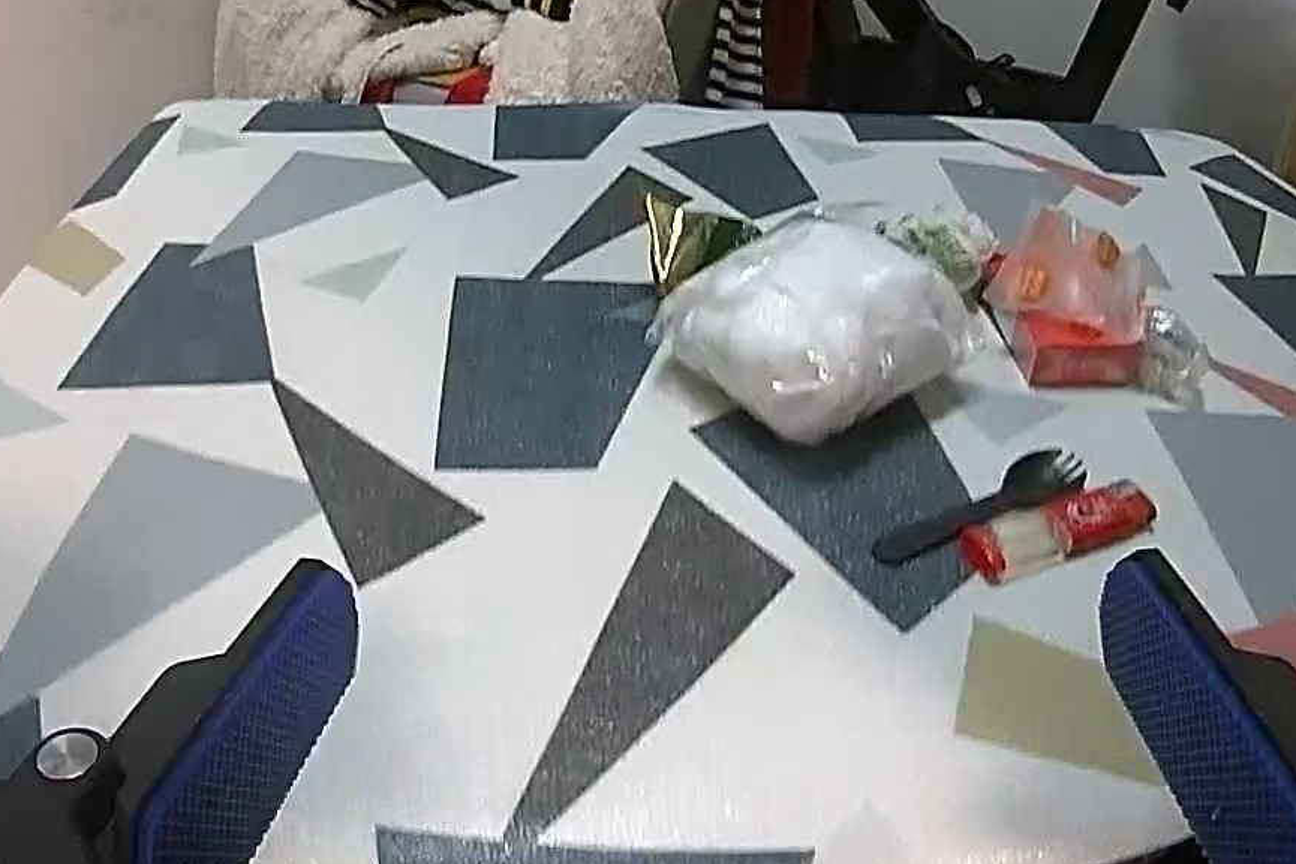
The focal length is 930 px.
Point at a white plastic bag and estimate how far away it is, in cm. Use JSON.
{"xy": [815, 324], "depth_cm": 35.8}
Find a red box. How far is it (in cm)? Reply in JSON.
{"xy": [1057, 351], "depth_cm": 41.1}
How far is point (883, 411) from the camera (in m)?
0.397
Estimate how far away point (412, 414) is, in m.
0.367
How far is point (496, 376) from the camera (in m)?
0.396
